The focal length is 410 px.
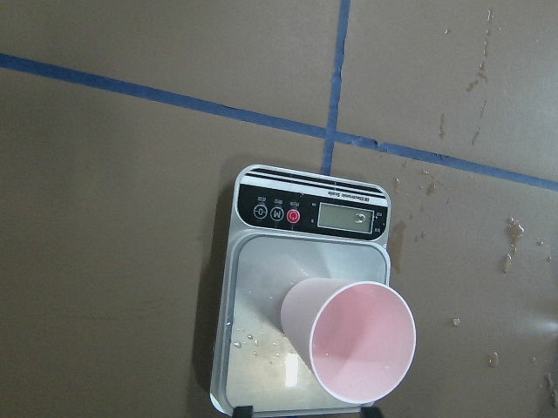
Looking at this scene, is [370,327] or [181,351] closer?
[370,327]

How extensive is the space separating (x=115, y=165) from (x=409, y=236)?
28.1 centimetres

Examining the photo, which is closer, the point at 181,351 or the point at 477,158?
the point at 181,351

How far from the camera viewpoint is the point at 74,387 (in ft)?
1.024

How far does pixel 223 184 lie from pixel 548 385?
44.8cm

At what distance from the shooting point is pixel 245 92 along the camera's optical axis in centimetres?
35.2

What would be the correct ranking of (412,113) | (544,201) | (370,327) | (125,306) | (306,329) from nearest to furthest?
(306,329)
(370,327)
(125,306)
(412,113)
(544,201)

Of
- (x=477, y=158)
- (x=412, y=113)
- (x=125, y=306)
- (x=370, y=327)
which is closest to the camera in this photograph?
(x=370, y=327)

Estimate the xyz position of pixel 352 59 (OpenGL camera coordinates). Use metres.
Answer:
(0.069, 0.144, -0.384)

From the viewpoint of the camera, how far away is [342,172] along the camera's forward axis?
0.383 metres

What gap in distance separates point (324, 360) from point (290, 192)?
13.6 centimetres

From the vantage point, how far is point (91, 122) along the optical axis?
1.029 ft

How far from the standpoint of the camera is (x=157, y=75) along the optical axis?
12.93 inches

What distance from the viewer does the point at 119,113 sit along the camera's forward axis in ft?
1.050

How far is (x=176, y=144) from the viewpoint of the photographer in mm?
334

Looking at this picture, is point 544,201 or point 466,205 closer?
point 466,205

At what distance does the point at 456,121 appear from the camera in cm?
42.4

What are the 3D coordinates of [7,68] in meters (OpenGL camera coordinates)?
(-0.199, 0.105, -0.295)

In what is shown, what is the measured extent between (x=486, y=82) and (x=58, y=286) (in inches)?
17.96

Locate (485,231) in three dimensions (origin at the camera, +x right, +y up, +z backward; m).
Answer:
(0.223, -0.021, -0.439)

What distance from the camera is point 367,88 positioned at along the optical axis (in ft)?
1.279

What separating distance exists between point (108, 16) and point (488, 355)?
0.494 metres

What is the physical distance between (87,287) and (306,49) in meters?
0.276
